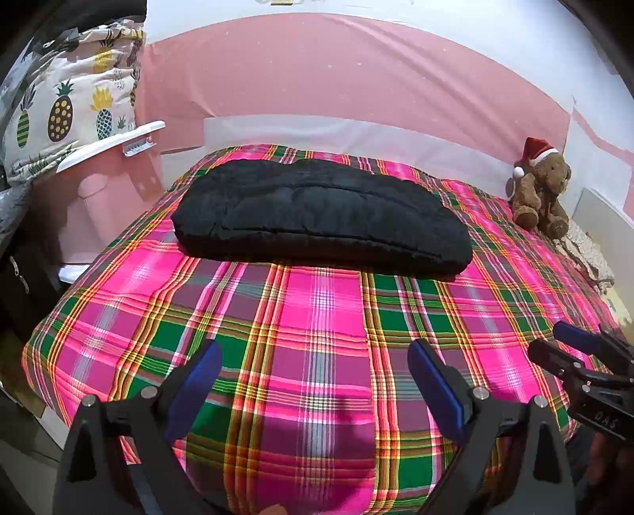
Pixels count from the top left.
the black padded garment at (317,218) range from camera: 0.324 m
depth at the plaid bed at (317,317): 0.289 m
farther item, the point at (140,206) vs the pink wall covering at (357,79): the pink wall covering at (357,79)
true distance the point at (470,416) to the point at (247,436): 0.181 m
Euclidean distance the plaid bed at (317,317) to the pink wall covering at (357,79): 0.869 m
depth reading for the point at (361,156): 0.876 m
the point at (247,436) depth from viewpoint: 0.170 m
